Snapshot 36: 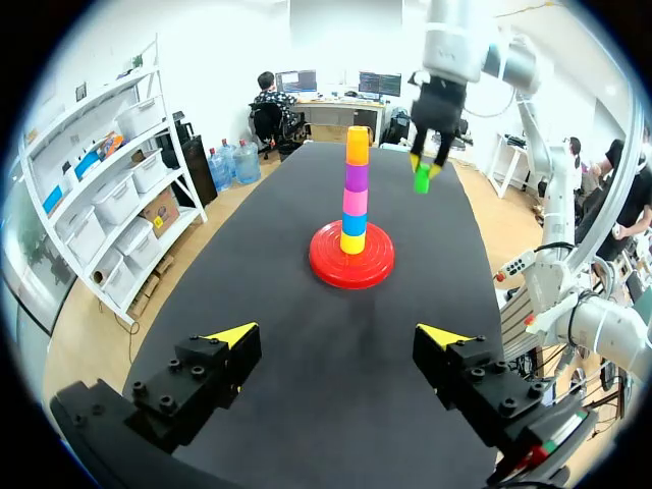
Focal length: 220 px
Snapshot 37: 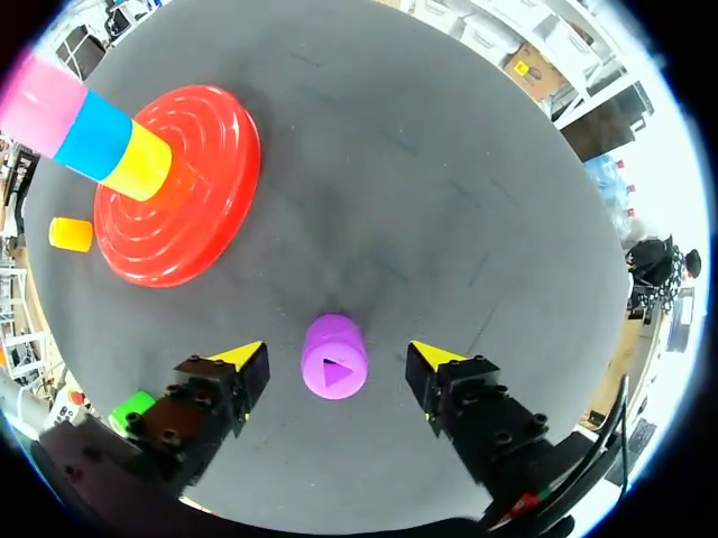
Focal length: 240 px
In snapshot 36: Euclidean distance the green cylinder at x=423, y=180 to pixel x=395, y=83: 2.66 metres
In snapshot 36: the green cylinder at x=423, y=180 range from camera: 0.36 metres
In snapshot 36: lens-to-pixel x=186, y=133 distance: 1.37 metres
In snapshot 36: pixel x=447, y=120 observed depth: 0.24 metres
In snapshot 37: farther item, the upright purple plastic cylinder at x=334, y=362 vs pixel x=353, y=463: pixel x=353, y=463
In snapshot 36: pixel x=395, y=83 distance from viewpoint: 2.05 metres
